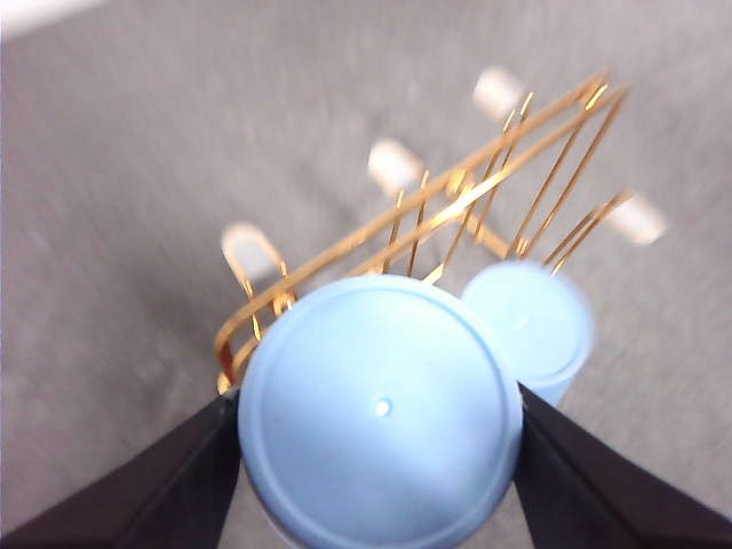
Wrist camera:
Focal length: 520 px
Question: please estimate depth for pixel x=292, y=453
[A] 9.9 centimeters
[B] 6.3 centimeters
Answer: [A] 9.9 centimeters

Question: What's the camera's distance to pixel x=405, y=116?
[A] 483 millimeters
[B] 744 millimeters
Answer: [A] 483 millimeters

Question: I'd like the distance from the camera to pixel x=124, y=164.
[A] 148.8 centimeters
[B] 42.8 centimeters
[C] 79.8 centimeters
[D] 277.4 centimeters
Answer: [B] 42.8 centimeters

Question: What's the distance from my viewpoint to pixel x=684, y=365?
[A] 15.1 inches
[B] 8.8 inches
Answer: [A] 15.1 inches

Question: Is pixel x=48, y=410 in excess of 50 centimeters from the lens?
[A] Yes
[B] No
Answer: [B] No

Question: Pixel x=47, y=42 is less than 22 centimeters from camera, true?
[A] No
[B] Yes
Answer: [A] No

